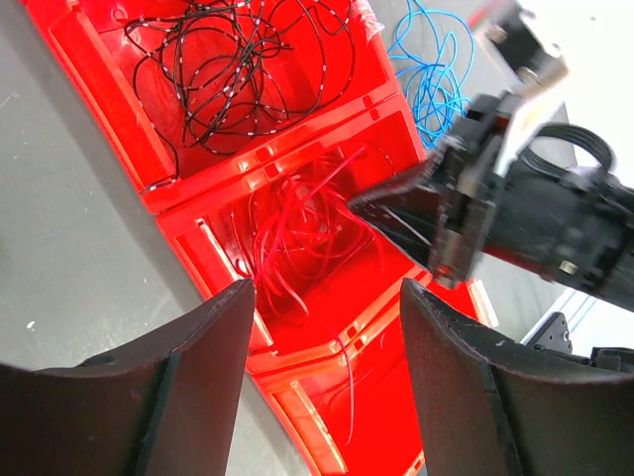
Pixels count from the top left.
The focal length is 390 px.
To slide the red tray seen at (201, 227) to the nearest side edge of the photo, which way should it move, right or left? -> left
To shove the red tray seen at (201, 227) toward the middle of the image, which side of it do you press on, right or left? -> left
